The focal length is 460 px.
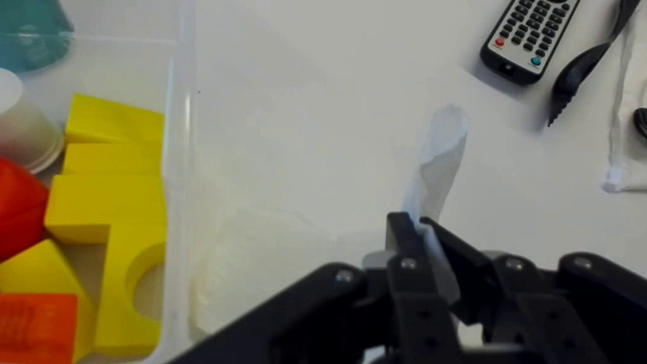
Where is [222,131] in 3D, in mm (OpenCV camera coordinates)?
(-69, -35, 316)

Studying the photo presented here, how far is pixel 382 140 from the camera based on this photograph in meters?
0.331

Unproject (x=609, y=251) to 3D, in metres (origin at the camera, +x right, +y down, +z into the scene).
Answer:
(0.197, 0.048, 0.312)

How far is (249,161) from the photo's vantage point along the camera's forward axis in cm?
30.7

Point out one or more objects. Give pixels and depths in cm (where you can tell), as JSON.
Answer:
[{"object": "clear plastic bin", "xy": [180, 148]}, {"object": "napkin", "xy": [445, 148], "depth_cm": 16.9}]

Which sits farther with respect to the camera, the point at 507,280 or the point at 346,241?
the point at 346,241

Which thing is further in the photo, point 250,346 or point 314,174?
point 314,174

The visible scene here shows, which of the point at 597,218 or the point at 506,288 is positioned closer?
the point at 506,288

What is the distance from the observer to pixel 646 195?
0.340 meters

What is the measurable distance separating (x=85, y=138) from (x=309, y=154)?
13.9 cm

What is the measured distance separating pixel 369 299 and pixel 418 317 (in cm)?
2.6

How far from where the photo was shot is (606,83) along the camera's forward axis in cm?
39.1

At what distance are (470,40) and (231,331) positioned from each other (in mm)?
365

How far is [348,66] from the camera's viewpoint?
36.1 centimetres

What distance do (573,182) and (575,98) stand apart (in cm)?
8.4

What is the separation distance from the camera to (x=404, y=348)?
0.086 metres

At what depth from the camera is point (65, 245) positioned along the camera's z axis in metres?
0.260

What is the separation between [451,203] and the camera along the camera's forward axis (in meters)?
0.313
